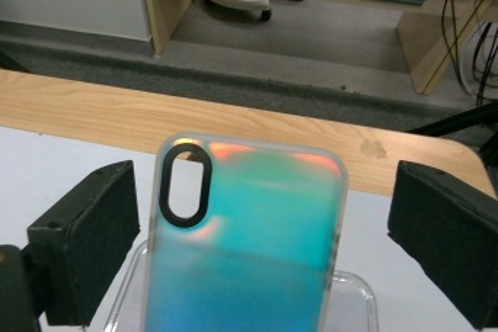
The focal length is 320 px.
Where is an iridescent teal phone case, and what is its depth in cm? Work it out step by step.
Pixel: (248, 238)
Endpoints: (150, 230), (336, 247)
Size in the image = sqrt((336 - 150)**2 + (247 - 230)**2) = 187 px
Real size ~ 7.1 cm
Depth = focal length * real size / size in the image = 320 * 7.1 / 187 = 12.1 cm
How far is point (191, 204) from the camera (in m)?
0.231
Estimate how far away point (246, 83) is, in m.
1.336
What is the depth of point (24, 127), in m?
0.303
